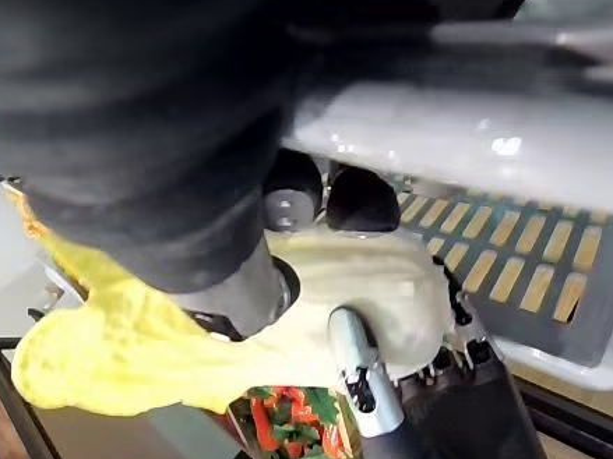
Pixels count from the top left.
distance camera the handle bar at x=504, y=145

6.0 cm

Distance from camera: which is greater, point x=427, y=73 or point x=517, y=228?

Point x=517, y=228

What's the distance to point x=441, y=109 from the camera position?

6.3 cm

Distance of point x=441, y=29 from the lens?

6.4 cm

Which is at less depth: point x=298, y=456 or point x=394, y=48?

Point x=394, y=48

